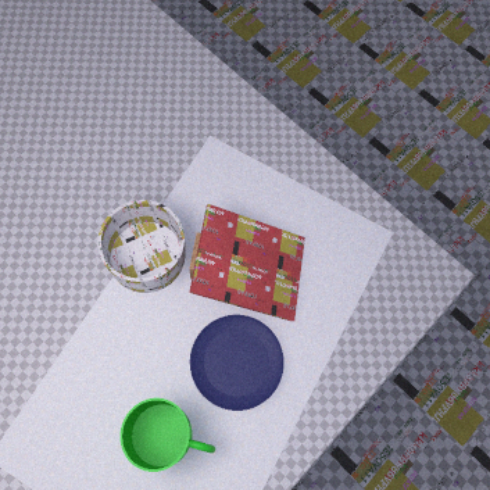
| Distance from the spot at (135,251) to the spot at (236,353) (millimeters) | 232 mm |
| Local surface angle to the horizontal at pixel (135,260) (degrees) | 0° |
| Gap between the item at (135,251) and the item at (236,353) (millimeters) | 90 mm |
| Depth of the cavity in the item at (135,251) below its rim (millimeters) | 77 mm |
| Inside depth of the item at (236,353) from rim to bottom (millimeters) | 8 mm |
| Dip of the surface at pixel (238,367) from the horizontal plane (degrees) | 0° |
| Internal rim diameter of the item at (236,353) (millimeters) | 141 mm |
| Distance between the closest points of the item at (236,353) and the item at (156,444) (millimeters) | 35 mm |
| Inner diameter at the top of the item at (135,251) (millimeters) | 120 mm |
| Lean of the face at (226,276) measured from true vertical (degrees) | 65° |
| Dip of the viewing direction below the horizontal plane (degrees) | 71° |
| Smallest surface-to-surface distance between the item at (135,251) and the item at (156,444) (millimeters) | 167 mm |
